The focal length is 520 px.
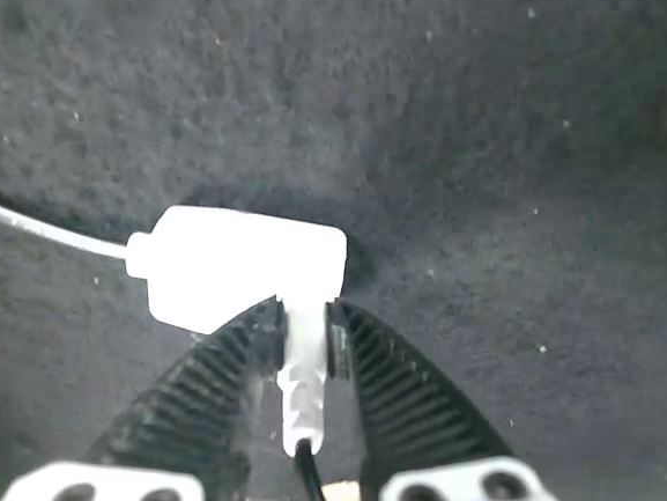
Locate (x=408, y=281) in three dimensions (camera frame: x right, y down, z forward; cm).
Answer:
(2.1, 0.9, 14.8)

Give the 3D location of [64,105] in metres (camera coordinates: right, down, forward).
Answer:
(-0.063, -0.034, 0.124)

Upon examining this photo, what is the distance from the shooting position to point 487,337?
0.519ft

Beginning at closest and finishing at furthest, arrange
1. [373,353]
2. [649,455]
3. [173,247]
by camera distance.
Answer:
[373,353] → [173,247] → [649,455]

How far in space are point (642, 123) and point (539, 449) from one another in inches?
4.78

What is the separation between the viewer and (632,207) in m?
0.13

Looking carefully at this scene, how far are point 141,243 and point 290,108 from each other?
0.05 m

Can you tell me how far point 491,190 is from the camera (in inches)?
5.12

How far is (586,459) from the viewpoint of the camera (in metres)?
0.19

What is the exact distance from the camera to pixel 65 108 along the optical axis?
12.4cm

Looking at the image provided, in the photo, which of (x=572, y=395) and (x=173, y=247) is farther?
(x=572, y=395)

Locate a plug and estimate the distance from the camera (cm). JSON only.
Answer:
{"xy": [303, 391], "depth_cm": 11.9}

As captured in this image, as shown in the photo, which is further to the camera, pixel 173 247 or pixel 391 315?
pixel 391 315

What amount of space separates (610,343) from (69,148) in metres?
0.16

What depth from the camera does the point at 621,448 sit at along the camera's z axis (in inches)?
7.31

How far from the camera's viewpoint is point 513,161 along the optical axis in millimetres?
125

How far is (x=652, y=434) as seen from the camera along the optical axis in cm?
18.0

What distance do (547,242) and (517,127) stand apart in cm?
3.4
